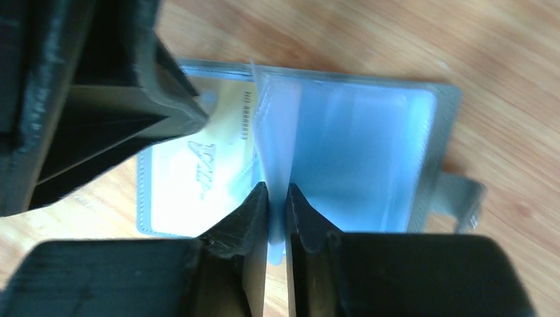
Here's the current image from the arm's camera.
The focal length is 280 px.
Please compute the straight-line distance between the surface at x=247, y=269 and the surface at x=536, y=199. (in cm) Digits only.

14.7

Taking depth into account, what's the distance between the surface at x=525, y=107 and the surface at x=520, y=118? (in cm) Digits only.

0.5

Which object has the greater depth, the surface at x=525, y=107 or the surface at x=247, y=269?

surface at x=525, y=107

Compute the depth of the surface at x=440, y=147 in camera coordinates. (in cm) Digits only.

13.6

